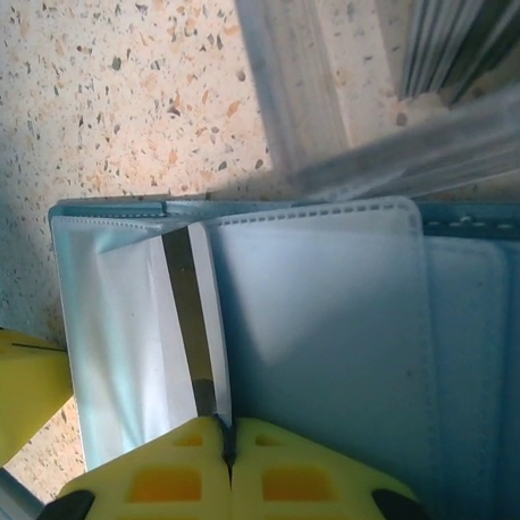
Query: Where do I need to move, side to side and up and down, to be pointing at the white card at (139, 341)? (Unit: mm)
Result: 26 mm to the left / 1 mm up
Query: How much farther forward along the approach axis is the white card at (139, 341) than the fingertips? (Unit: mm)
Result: 36 mm
